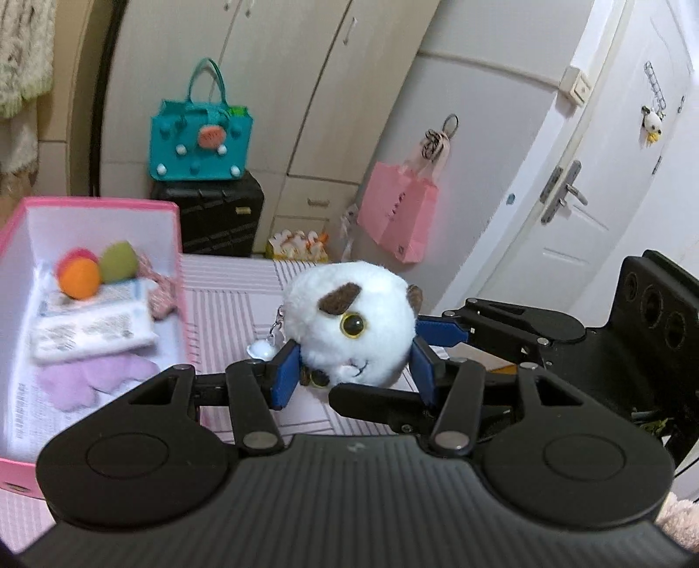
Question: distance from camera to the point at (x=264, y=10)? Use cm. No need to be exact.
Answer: 75 centimetres

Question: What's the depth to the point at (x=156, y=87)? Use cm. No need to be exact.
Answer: 75 centimetres

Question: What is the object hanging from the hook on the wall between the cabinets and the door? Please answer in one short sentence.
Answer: It is a pink bag.

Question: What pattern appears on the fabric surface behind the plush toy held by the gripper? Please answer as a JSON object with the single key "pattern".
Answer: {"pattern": "stripes"}

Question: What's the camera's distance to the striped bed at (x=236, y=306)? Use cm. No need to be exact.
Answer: 40 centimetres

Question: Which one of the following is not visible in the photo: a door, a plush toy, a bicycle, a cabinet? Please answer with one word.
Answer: Bicycle

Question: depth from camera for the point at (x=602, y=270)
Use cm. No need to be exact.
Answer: 130 centimetres

